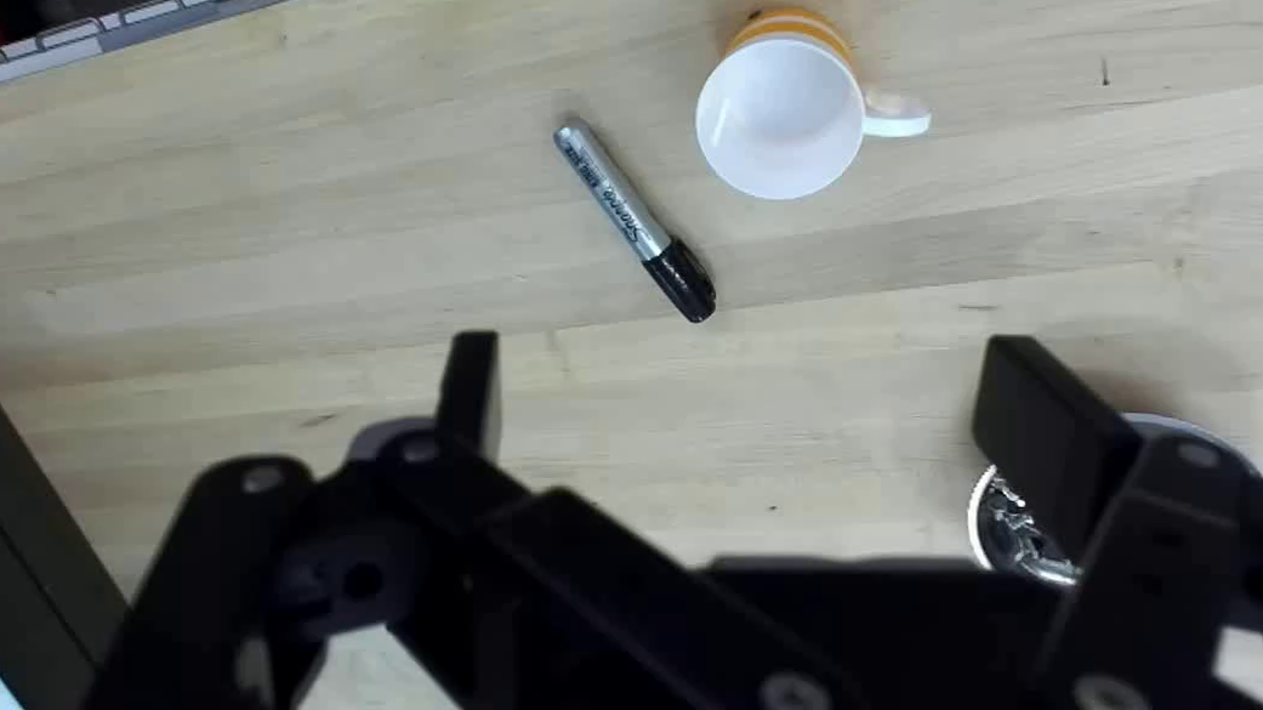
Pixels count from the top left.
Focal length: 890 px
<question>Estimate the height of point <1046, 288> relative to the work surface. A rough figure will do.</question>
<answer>Its height is 0 inches.</answer>
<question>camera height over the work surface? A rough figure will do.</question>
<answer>It's 18 inches up.</answer>
